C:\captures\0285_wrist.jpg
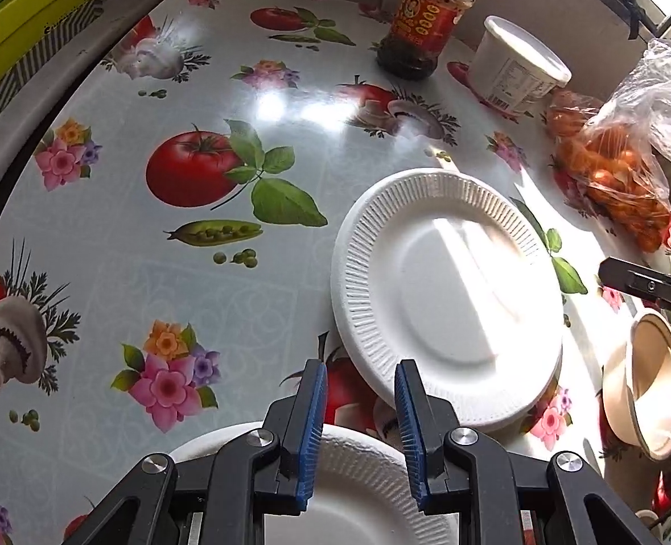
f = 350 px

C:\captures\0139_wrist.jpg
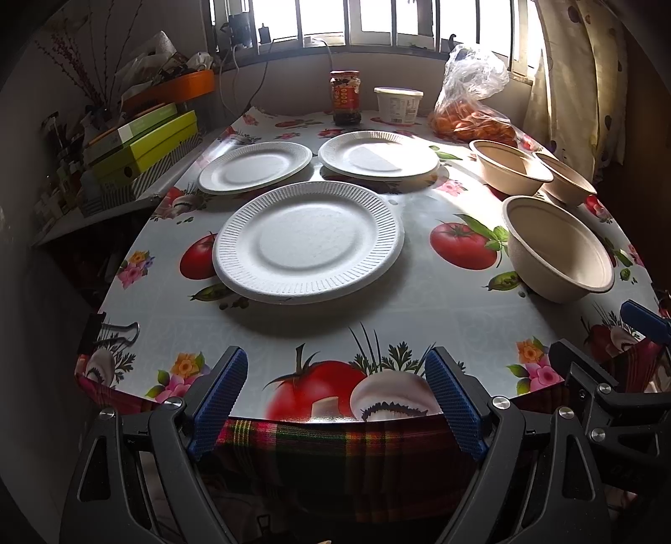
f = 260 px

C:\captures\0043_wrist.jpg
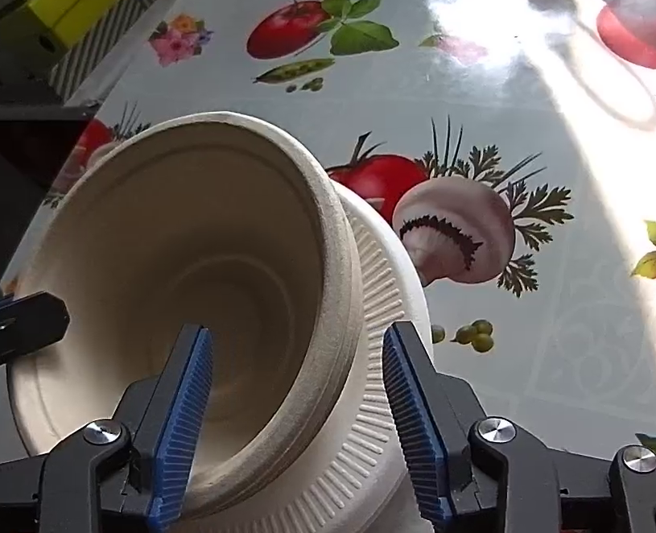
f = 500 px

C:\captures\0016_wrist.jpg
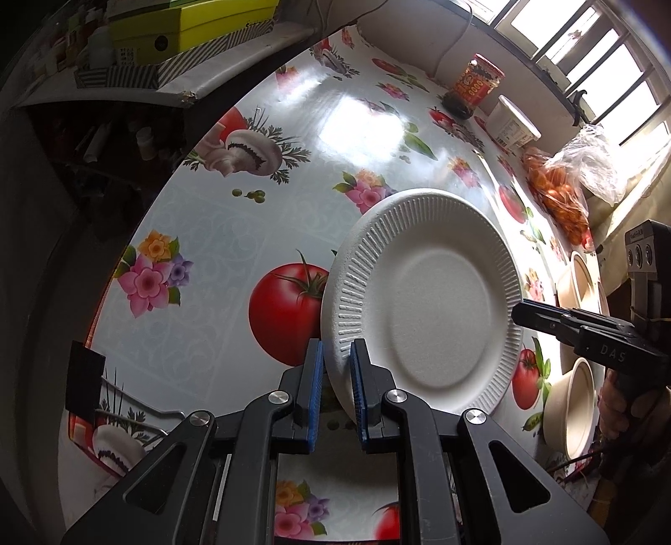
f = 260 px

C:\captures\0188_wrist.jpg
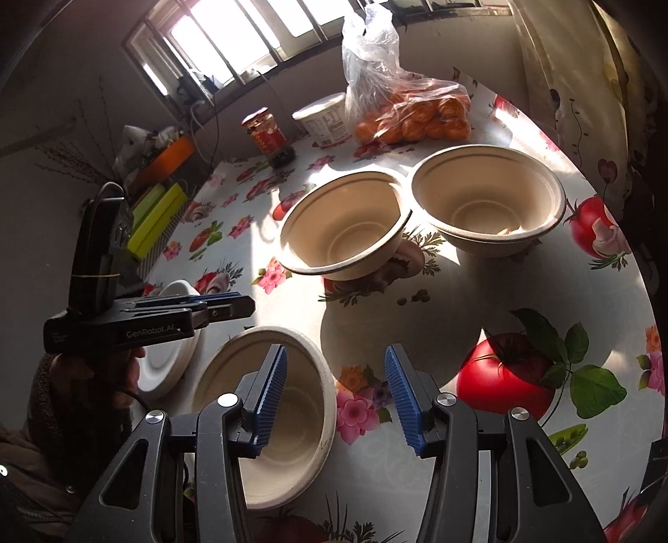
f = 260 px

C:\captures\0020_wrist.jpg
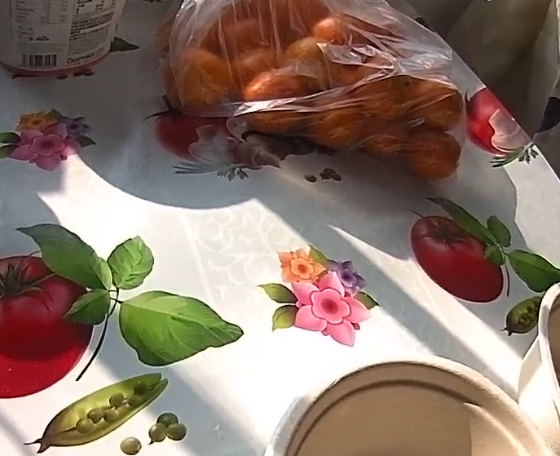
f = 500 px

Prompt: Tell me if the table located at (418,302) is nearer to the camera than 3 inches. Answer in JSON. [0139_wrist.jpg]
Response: {"result": false}

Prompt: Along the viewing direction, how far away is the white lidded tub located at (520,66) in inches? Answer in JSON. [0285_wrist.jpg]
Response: {"result_in": 11.2}

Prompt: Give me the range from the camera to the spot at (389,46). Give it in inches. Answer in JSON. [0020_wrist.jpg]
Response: {"result_in": 12.3}

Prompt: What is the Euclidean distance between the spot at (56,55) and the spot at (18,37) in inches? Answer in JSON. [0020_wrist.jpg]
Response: {"result_in": 1.2}

